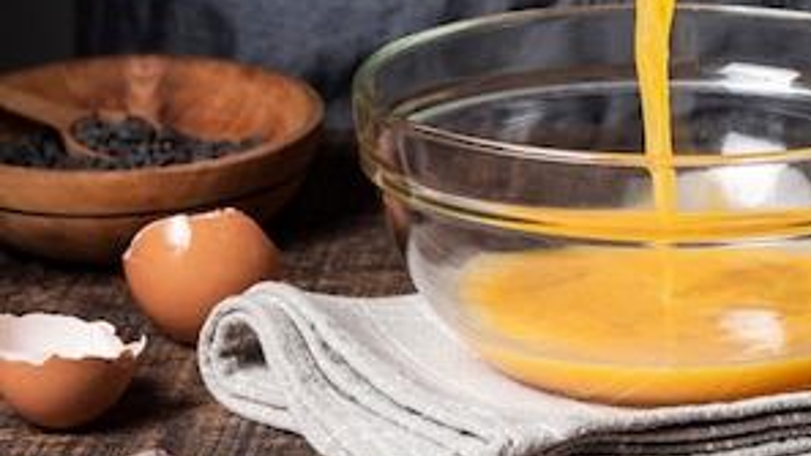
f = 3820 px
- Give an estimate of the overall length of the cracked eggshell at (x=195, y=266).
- I'd say 4.5 centimeters.
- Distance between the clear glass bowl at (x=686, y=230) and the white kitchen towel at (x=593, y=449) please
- The distance is about 7.1 centimeters.
